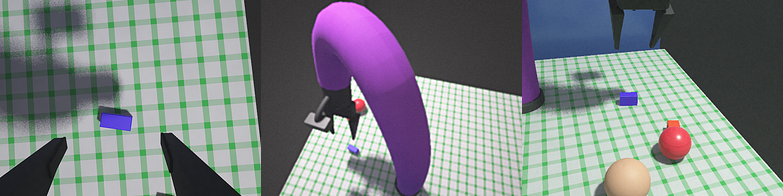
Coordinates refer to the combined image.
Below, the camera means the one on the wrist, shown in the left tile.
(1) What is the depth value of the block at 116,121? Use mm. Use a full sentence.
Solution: The block at 116,121 appears at a camera distance of 241 mm.
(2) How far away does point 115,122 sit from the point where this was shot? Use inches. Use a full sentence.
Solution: The camera is separated from point 115,122 by 9.5 in.
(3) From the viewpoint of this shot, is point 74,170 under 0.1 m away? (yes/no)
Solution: no
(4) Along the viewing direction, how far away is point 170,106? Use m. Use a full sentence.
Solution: Relative to the camera, point 170,106 sits at a depth of 0.265 m.
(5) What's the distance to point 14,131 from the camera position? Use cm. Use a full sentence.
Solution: The distance from the camera to point 14,131 is 26.9 cm.
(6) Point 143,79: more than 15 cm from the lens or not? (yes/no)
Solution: yes
